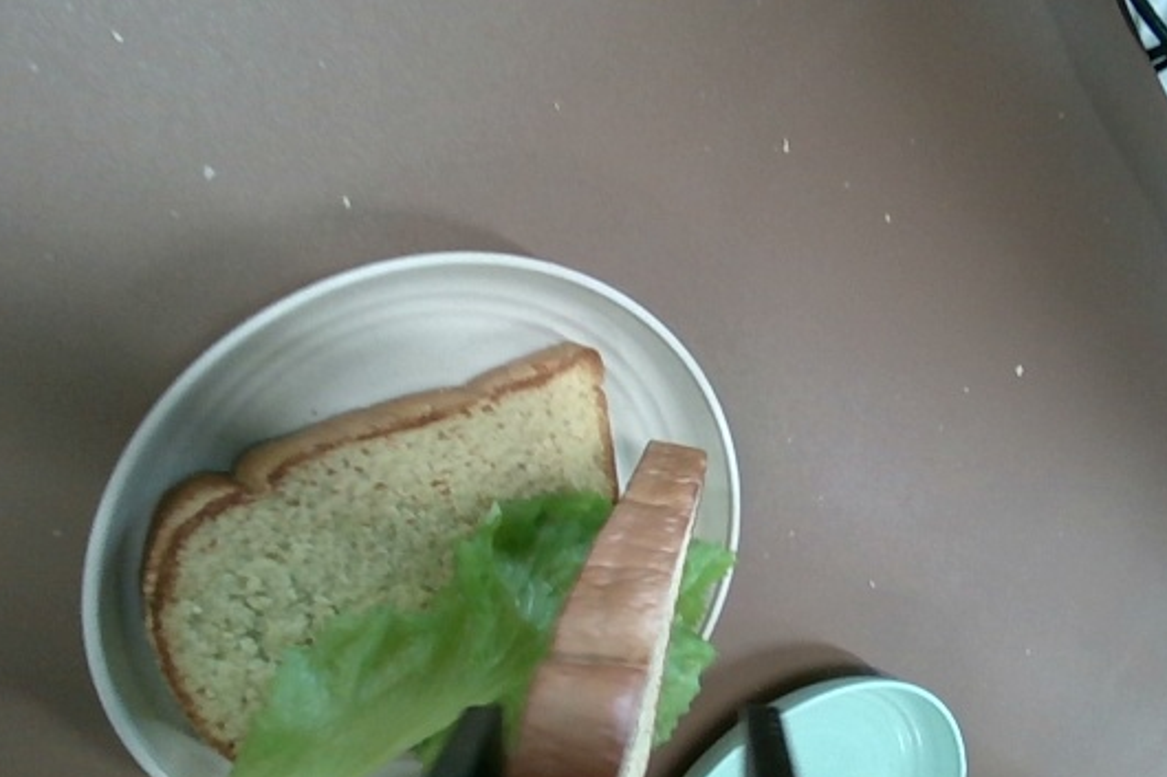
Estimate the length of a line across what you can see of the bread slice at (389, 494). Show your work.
Actual size ≈ 14.9 cm
Endpoints: (157, 653), (597, 353)
Apparent size = √((597 − 157)² + (653 − 353)²) = 533 px
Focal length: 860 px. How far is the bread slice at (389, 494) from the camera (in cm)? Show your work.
Depth = focal length × actual size ÷ apparent size = 860 × 14.9 ÷ 533 = 24.0 cm
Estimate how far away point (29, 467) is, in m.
0.22
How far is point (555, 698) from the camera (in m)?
0.13
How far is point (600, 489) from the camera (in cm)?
28.4
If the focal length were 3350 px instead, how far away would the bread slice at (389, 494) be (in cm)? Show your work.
Depth = focal length × actual size ÷ apparent size = 3350 × 14.9 ÷ 533 = 93.6 cm
